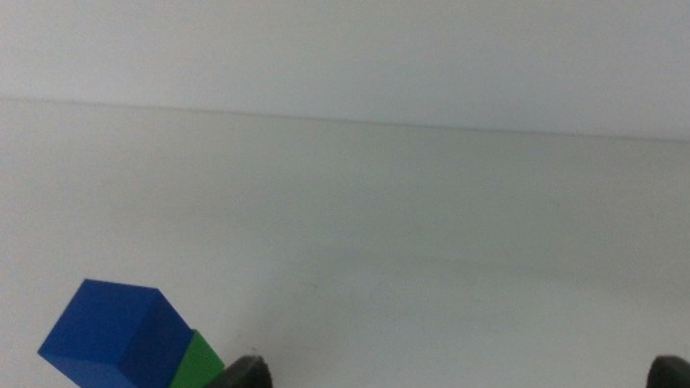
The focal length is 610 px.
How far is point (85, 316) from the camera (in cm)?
34.3
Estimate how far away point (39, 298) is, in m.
0.53
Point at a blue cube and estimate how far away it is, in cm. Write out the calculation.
Position in the image: (120, 336)
Opposite edges: (67, 305), (173, 374)
Size in the image = √((173 − 67)² + (374 − 305)²) = 126 px
Physical size ≈ 7.0 cm
Depth = focal length × physical size / size in the image = 610 × 7.0 / 126 = 33.9 cm
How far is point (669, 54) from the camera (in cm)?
53.5
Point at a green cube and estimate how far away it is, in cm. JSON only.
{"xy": [200, 367], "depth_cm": 39.5}
